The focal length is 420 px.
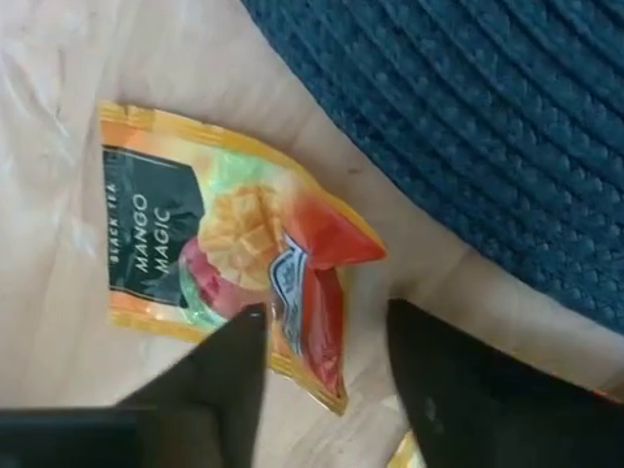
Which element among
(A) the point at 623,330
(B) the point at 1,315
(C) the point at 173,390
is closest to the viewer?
(C) the point at 173,390

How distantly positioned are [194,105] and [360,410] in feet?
0.27

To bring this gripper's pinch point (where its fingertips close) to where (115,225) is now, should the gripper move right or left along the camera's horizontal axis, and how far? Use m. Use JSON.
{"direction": "left", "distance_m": 0.049}

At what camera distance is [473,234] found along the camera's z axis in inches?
3.11

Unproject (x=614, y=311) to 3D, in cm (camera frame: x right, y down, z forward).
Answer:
(5.5, 1.4, 8.0)

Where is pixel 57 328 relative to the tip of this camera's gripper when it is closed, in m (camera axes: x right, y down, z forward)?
(-0.075, 0.007, 0.005)

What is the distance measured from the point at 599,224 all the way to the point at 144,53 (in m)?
0.09

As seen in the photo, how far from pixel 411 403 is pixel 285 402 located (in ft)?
0.11

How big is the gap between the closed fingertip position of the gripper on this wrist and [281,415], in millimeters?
30

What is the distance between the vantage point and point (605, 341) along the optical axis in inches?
3.32

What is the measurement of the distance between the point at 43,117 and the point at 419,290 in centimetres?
9.0

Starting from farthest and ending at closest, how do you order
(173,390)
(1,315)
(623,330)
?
(1,315), (623,330), (173,390)

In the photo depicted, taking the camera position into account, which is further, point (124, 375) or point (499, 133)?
point (124, 375)

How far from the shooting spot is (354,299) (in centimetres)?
9.2

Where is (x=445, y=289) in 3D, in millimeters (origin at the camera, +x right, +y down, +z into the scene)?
(27, 11, 88)

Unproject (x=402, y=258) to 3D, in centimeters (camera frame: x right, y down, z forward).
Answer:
(1.8, 0.5, 8.6)

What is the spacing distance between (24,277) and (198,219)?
0.194 ft

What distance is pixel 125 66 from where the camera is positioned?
8.1 centimetres

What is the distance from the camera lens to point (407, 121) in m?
0.07

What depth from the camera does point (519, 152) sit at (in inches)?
2.86

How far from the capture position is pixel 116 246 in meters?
0.10

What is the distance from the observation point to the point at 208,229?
9.1 centimetres

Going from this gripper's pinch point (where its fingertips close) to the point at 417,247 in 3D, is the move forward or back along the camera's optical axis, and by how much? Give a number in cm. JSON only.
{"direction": "back", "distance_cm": 2.5}

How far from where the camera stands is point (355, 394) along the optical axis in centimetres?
10.4

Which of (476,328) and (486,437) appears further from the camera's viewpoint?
(476,328)

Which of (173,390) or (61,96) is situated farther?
(61,96)

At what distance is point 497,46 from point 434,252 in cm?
3.7
